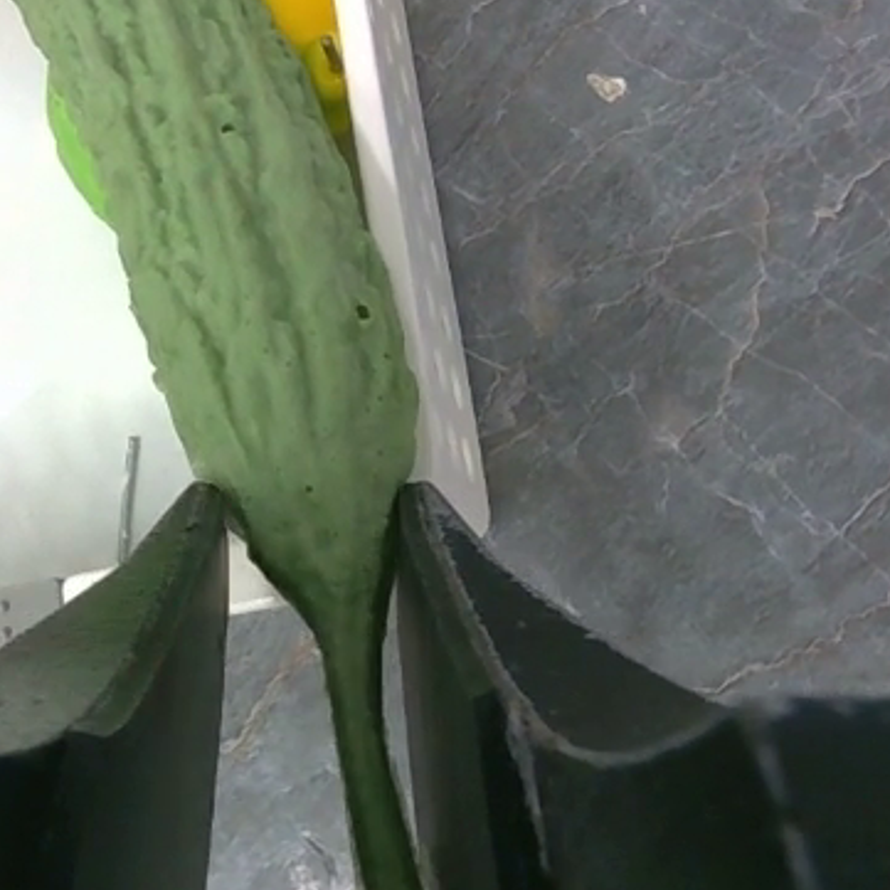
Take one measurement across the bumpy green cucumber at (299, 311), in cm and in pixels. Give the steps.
Physical span ≈ 3.5 cm
Endpoints: (157, 374), (384, 274)
Span in the image = √((384 − 157)² + (374 − 274)²) = 248 px
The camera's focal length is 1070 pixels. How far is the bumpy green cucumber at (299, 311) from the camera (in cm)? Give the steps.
Distance = focal length × physical span / span in the image = 1070 × 3.5 / 248 = 15.1 cm
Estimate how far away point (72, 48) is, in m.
0.161
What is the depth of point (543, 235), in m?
0.246
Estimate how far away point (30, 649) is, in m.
0.088
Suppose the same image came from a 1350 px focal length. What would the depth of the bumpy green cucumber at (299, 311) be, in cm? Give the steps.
Distance = focal length × physical span / span in the image = 1350 × 3.5 / 248 = 19.1 cm
